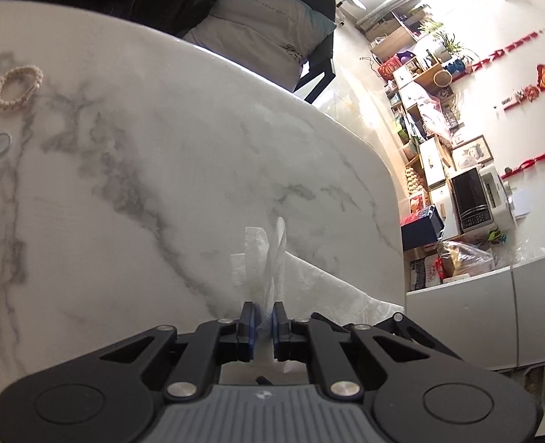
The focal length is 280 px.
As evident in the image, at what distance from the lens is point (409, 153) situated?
2521 mm

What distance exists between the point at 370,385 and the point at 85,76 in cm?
33.4

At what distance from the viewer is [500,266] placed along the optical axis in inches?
55.82

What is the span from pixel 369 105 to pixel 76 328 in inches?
117.06

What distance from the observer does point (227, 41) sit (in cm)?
74.7

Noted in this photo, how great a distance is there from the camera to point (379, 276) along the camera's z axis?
1.171 feet

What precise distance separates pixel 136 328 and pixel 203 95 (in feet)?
0.827

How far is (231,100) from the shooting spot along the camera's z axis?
12.31 inches

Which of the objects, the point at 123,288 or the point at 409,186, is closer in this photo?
the point at 123,288

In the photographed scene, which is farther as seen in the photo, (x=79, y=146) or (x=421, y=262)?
(x=421, y=262)

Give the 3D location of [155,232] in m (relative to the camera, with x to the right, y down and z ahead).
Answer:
(-0.094, 0.008, 0.211)

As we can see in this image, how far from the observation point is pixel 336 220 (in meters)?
0.341

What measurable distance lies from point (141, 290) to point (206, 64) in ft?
0.926

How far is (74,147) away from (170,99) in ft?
0.381

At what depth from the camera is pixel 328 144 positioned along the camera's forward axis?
38.8 cm

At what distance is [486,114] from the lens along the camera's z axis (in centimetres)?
199.5

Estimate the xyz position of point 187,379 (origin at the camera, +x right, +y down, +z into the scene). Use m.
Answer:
(-0.021, 0.039, 0.059)

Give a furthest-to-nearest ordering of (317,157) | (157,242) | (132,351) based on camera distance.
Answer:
1. (317,157)
2. (157,242)
3. (132,351)

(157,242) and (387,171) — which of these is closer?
(157,242)

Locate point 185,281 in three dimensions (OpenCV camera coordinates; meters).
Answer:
(-0.069, 0.047, 0.210)

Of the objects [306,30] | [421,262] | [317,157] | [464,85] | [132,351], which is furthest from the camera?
[464,85]

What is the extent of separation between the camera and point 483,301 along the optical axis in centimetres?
119.3

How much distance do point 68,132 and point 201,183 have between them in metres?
0.138
